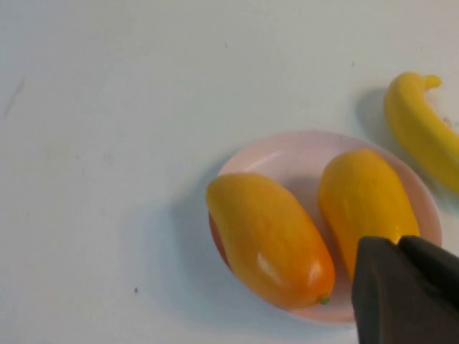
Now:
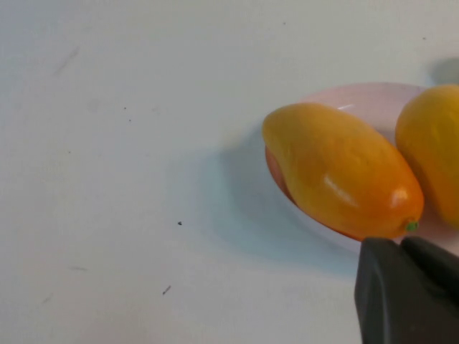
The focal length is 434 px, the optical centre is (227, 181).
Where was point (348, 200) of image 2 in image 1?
[275, 280]
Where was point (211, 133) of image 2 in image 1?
[160, 186]
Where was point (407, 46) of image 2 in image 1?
[336, 75]
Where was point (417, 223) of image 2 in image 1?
[329, 297]
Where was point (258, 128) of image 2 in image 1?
[202, 178]
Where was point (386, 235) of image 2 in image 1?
[306, 306]
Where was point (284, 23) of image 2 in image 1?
[223, 49]
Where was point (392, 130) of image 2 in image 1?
[319, 175]
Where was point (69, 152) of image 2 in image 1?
[26, 216]
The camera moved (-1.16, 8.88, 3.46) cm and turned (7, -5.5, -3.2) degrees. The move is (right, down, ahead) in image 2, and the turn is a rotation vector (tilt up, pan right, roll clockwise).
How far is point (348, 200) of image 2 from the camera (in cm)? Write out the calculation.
Match in image 1: (275, 280)
Lens distortion: small
With the camera's turn undone = (275, 280) rotated by (-7, 5.5, 3.2) degrees = (313, 344)
Parallax in y = 344 - 200 = 144 px
Pixels from centre = 344 - 181 = 163 px
Depth = (focal length × move down - pixels from centre × move ahead) / parallax = (434 × 8.88 - 163 × 3.46) / 144 = (3853.92 - 563.98) / 144 = 3289.94 / 144 = 22.8 cm
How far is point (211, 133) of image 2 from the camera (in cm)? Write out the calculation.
Match in image 1: (160, 186)
Lens distortion: small
With the camera's turn undone = (160, 186) rotated by (-7, 5.5, 3.2) degrees = (200, 236)
Parallax in y = 236 - 133 = 103 px
Pixels from centre = 236 - 181 = 55 px
Depth = (focal length × move down - pixels from centre × move ahead) / parallax = (434 × 8.88 - 55 × 3.46) / 103 = (3853.92 - 190.3) / 103 = 3663.62 / 103 = 35.6 cm
